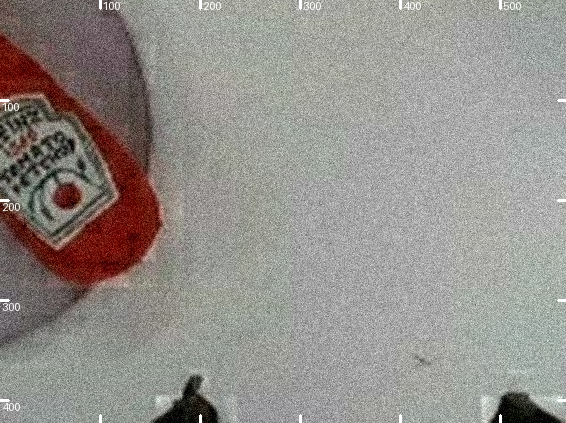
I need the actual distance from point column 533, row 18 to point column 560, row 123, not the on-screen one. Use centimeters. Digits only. 5.9
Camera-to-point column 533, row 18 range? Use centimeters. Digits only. 60.0
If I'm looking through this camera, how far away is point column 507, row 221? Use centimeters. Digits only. 59.3
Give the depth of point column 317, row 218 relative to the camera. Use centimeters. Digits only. 57.7
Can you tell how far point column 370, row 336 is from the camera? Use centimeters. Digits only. 57.7
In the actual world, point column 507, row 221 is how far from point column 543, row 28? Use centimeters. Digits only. 10.8
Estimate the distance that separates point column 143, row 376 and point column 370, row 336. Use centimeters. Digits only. 12.6
